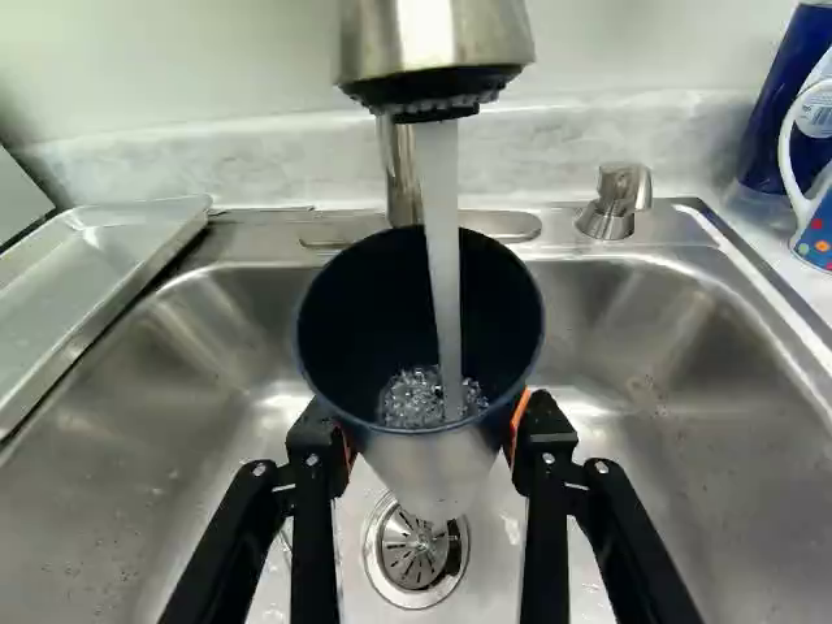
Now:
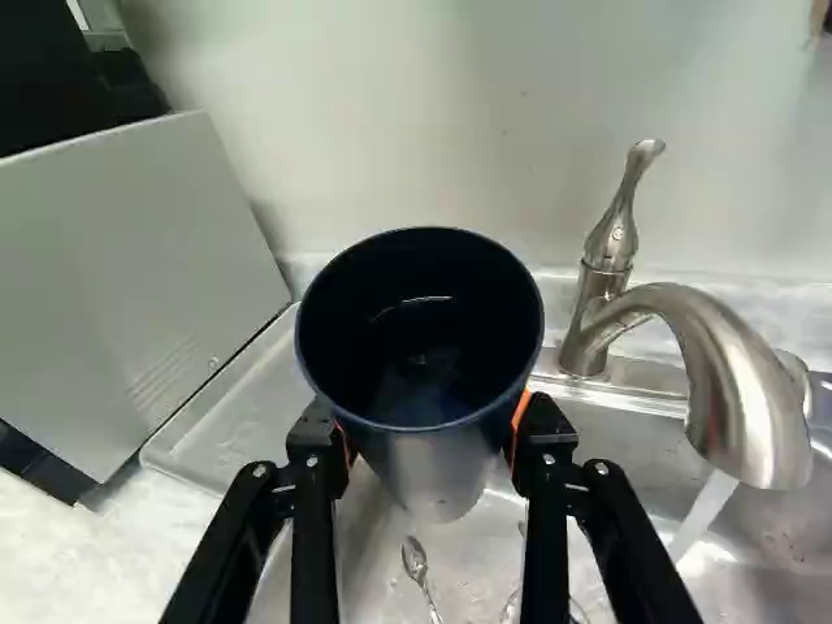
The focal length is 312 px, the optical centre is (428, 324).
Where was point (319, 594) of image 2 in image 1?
on the gripper
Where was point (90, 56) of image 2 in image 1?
out of view
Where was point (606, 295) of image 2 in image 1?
hidden
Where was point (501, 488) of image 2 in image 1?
hidden
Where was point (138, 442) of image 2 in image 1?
out of view
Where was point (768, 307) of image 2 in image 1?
[612, 123]
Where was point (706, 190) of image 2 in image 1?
out of view
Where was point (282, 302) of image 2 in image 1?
[41, 212]
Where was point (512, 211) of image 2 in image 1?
[298, 20]
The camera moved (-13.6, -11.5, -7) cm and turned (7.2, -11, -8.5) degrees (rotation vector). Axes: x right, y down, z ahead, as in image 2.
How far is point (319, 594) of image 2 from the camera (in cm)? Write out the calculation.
Match in image 1: it moves with the camera, so can't triangulate
Depth ≈ 8.2 cm
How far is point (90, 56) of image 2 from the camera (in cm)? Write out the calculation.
Match in image 1: out of view, so can't triangulate
Depth ≈ 29.4 cm
